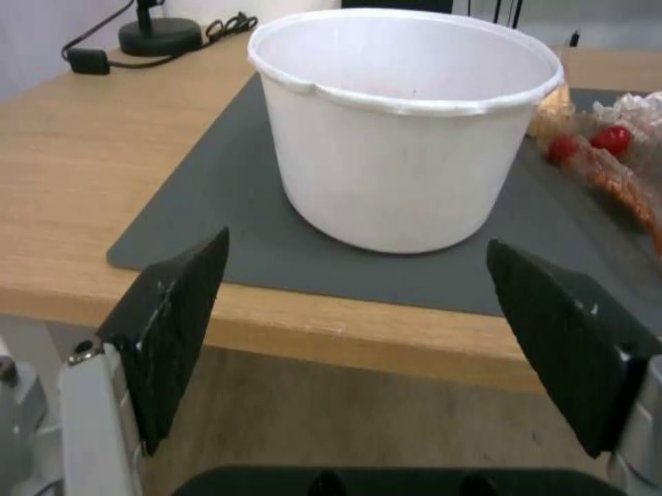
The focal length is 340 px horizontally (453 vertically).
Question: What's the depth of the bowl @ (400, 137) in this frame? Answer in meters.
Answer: 0.185 meters.

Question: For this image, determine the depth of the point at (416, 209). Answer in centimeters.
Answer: 21.5 centimeters.

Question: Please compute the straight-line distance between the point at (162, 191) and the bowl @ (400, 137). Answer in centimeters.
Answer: 21.5 centimeters.

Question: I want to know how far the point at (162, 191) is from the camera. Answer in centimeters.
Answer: 29.2 centimeters.

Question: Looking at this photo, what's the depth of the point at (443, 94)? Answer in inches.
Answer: 13.2 inches.

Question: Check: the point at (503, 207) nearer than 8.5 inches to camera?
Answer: No.

